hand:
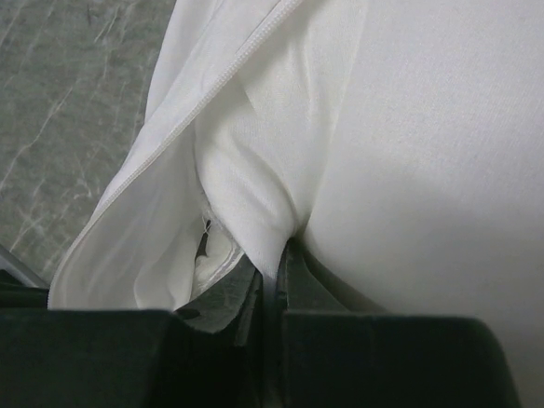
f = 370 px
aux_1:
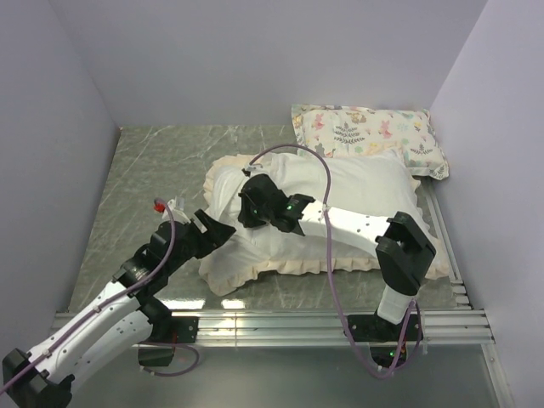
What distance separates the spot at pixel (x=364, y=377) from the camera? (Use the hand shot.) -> The spot at pixel (x=364, y=377) sits about 30 millimetres away.
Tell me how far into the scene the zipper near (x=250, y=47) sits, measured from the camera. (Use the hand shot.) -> Around 113 millimetres.
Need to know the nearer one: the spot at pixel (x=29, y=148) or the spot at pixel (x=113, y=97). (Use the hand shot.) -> The closer one is the spot at pixel (x=113, y=97).
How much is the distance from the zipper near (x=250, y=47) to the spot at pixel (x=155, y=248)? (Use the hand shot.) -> That's roughly 88 millimetres.
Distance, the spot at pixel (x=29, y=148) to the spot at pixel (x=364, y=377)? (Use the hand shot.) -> About 448 millimetres apart.
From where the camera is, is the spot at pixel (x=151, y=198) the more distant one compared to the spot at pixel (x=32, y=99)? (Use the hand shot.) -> No
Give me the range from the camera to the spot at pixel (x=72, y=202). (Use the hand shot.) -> Depth: 368 millimetres.
